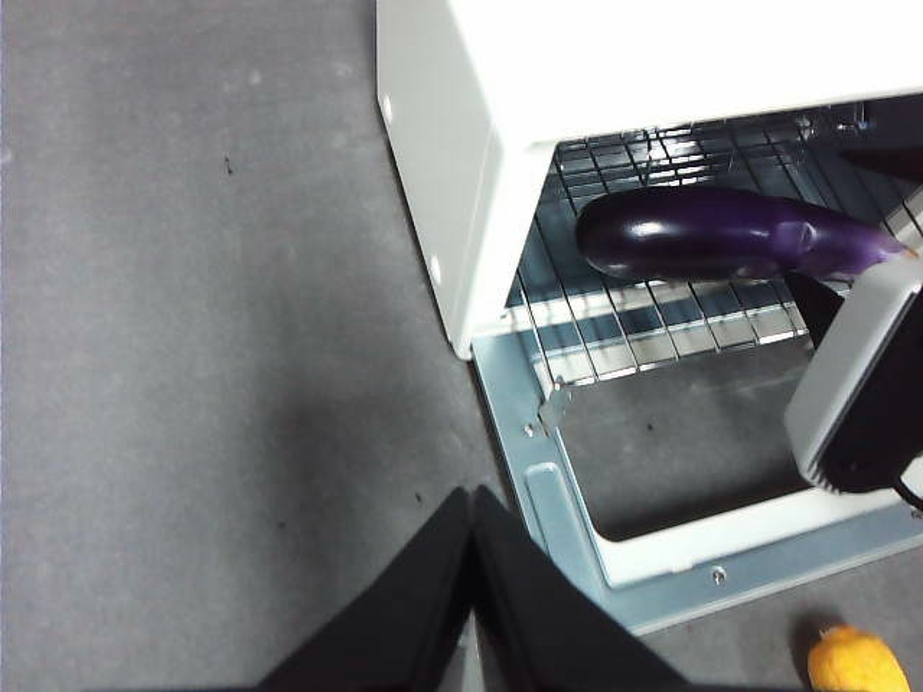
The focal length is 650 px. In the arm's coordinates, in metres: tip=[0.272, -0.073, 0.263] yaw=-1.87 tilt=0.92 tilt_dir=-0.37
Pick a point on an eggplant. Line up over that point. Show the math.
Eggplant: pixel (671, 234)
Where the gripper would land: (432, 663)
Offset right in the picture ≈ 0.099 m
Offset up in the picture ≈ 0.164 m
Picture right, in the arm's axes = (cos(yaw), sin(yaw)) = (cos(-1.87), sin(-1.87)) = (-0.295, -0.956)
Picture up, in the arm's axes = (-sin(yaw), cos(yaw)) = (0.956, -0.295)
Move = offset right · picture right + offset up · picture up = 0.099 · (-0.295, -0.956) + 0.164 · (0.956, -0.295) = (0.128, -0.143) m
New position = tip + move = (0.272, -0.073) + (0.128, -0.143) = (0.400, -0.216) m
Distance to move = √(0.128² + (-0.143)²) = 0.192 m
Lined up before moving (within 0.02 m)? 0.192 ≥ 0.02, so no
